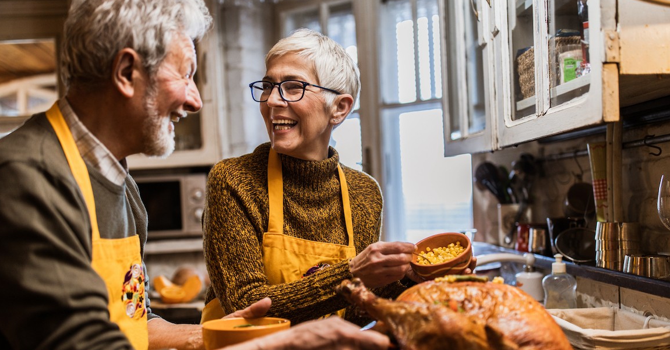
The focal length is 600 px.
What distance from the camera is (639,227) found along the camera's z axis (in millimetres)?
1758

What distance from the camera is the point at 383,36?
3.47 metres

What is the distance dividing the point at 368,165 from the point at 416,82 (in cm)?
55

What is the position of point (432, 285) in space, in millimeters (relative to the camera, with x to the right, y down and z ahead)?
(163, 185, 1009)

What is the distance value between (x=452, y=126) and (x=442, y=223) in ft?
3.37

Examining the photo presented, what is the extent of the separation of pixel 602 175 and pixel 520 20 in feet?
1.82

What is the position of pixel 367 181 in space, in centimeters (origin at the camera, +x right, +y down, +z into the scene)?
(10, 2, 182)

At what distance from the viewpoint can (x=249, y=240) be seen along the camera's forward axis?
149 cm

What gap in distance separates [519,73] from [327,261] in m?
0.78

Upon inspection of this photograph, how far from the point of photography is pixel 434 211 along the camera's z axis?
11.2ft

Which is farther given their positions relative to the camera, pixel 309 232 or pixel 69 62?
pixel 309 232

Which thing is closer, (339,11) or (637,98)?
(637,98)

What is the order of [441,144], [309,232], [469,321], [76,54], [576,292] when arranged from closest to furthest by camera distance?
1. [469,321]
2. [76,54]
3. [309,232]
4. [576,292]
5. [441,144]

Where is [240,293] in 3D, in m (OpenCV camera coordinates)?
(-0.22, 0.28, 1.42)

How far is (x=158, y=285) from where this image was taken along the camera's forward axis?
3147mm

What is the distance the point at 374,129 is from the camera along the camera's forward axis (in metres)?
3.49

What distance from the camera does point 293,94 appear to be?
1.63m

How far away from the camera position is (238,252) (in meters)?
1.47

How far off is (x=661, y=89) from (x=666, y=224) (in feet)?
1.10

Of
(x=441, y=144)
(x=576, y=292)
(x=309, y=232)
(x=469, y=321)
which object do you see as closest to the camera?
(x=469, y=321)

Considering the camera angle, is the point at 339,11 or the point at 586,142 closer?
the point at 586,142

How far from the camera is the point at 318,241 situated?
1598 millimetres

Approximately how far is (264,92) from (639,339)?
109cm
